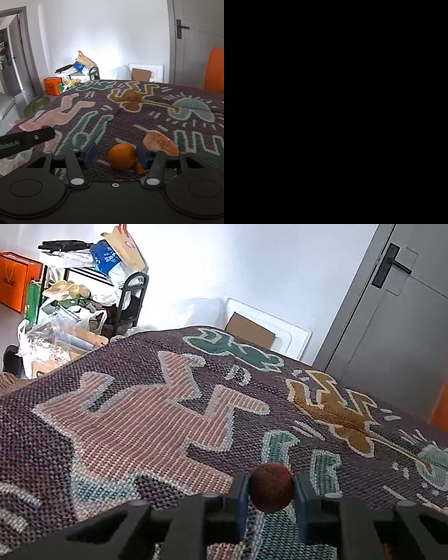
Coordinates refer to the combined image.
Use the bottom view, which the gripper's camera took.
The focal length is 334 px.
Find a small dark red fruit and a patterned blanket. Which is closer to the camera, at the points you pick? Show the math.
Small dark red fruit: pixel (270, 486), depth ≈ 13.6 cm
Patterned blanket: pixel (142, 416), depth ≈ 23.4 cm
Depths: 13.6 < 23.4
Answer: small dark red fruit
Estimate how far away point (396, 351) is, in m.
1.620
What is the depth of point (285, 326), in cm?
163.8
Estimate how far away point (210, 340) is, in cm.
41.9
